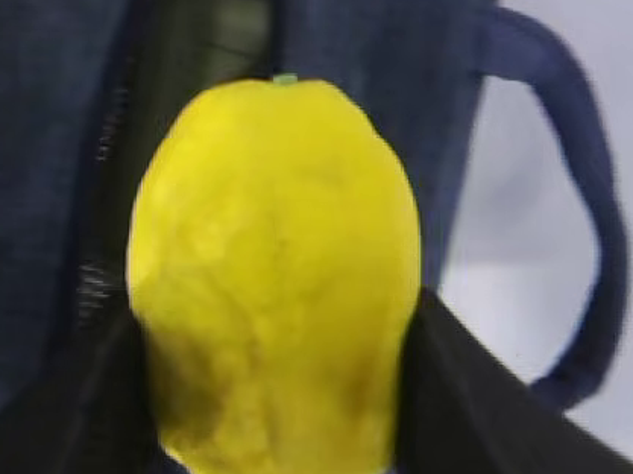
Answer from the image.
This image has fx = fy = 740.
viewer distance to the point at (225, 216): 9.7 centimeters
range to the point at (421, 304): 11.1 centimeters
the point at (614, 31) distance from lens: 28.6 centimeters
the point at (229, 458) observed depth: 10.4 centimeters
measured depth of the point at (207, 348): 10.0 centimeters
